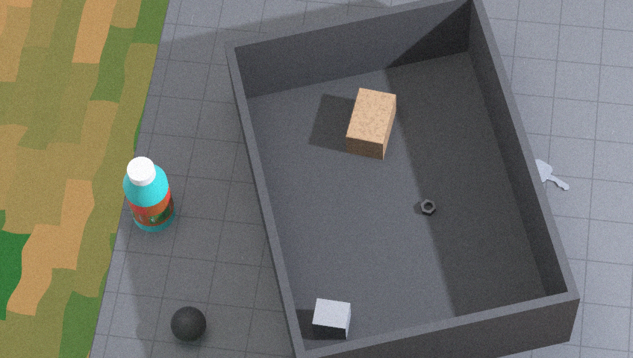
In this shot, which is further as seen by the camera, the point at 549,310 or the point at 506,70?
the point at 506,70

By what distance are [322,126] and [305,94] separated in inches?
1.95

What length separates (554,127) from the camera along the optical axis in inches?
72.83

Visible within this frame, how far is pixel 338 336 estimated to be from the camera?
1.730 meters

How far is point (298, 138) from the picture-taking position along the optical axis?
6.091 ft

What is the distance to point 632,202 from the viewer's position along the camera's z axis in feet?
5.905

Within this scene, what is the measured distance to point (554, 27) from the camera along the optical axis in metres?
1.915

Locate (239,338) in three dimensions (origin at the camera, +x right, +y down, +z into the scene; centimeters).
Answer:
(-8.5, 17.8, 174.5)

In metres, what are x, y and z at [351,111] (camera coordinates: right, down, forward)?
(0.041, -0.081, 1.870)

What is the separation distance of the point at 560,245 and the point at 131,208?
488 mm

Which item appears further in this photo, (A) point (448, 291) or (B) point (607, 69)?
(B) point (607, 69)

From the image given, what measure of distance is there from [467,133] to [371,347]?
352 mm

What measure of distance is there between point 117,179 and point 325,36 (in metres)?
1.067

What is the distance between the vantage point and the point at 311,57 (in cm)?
183.7

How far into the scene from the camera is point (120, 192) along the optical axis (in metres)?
2.779

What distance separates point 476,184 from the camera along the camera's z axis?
1.817 metres

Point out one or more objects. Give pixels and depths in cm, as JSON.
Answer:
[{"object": "bottle", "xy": [148, 195], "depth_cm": 174.0}, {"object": "nut", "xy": [425, 203], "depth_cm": 180.3}]
